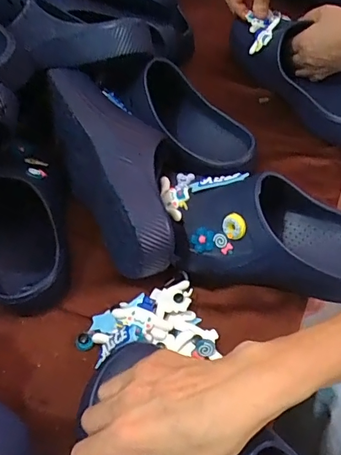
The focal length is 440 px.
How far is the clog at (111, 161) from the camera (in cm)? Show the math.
Edge pixels: (75, 69), (136, 279)
Real size ≈ 24.7 cm
Size in the image = √((136 − 75)² + (279 − 69)²) = 219 px
Depth = focal length × real size ÷ size in the image = 440 × 24.7 ÷ 219 = 49.6 cm
